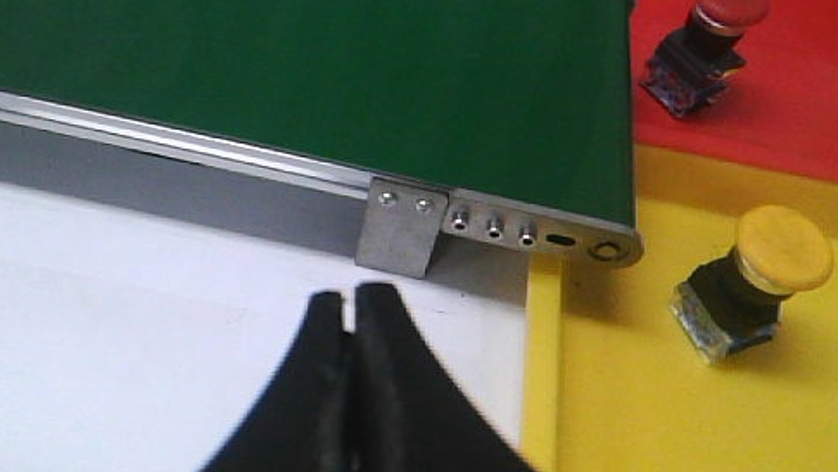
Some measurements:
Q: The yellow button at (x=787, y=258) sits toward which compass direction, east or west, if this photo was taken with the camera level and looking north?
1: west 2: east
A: 2
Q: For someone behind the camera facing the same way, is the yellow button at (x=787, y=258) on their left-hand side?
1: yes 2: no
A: 2
